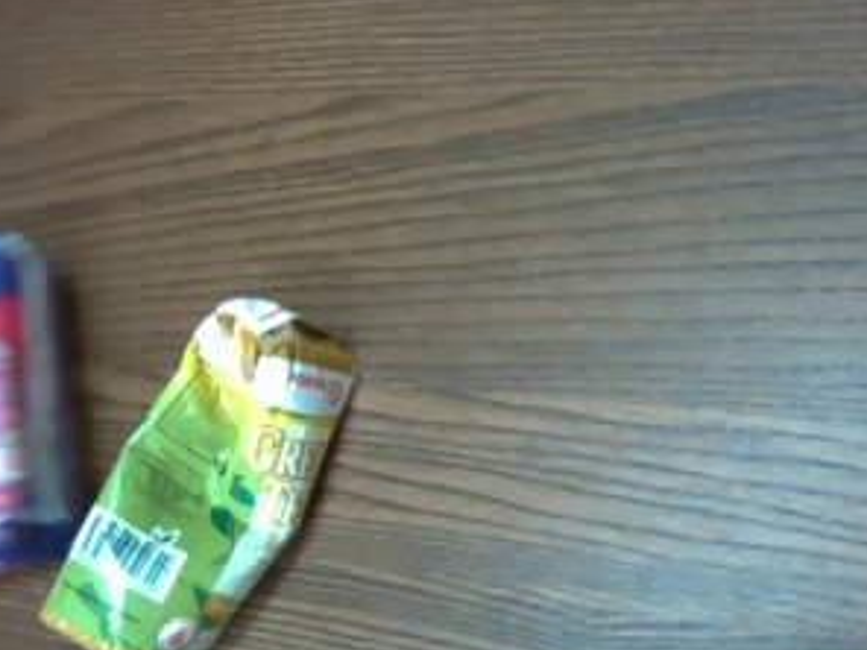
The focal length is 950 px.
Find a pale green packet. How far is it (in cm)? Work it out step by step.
Location: (194, 519)
Opposite edges: (127, 443), (286, 537)
Apparent size = √((286 − 127)² + (537 − 443)²) = 185 px
True size ≈ 6.4 cm
Depth = focal length × true size / apparent size = 950 × 6.4 / 185 = 32.9 cm
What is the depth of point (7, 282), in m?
0.364
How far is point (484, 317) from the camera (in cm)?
35.7
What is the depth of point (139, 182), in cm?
41.1
